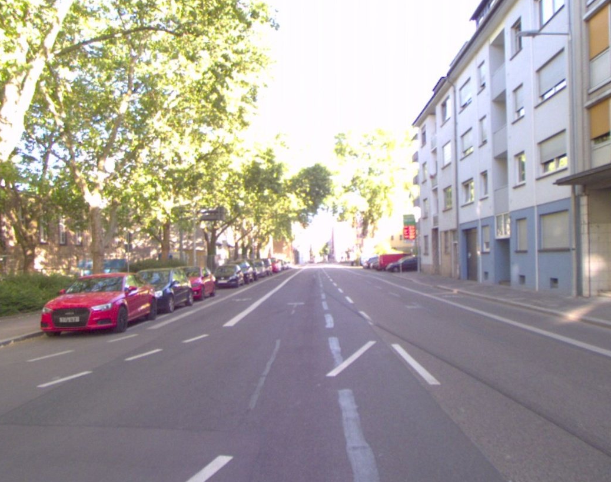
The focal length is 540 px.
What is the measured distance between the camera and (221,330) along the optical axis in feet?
42.4

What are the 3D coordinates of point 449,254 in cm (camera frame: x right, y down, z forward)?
(951, 99, 3524)

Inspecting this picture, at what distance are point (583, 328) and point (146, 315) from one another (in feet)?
36.0

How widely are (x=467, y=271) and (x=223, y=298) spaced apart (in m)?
15.6

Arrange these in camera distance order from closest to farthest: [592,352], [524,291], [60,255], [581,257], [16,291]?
[592,352] < [16,291] < [581,257] < [524,291] < [60,255]

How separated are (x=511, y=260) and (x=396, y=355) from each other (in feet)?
54.3

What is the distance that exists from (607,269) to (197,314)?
1306cm

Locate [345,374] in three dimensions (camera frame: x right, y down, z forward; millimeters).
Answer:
(596, 1952, 7714)

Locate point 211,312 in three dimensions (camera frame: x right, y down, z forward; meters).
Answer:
(-3.09, 2.41, 17.72)

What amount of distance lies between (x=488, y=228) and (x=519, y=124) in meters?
6.24

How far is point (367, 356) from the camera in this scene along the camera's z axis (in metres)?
9.05

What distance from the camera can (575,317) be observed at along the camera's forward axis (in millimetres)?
13666

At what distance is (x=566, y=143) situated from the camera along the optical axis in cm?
1866

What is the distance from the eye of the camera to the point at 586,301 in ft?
55.3

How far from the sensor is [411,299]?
20.7m

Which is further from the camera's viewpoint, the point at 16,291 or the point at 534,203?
the point at 534,203

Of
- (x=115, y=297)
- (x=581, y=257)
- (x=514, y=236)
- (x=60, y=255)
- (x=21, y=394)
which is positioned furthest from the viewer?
(x=60, y=255)

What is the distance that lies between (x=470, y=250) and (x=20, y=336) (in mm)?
25146

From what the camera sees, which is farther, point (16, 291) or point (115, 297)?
point (16, 291)

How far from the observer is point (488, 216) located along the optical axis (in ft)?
88.6

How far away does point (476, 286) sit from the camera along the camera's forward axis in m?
25.9

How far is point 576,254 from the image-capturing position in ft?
56.5

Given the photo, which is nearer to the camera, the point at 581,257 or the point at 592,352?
the point at 592,352
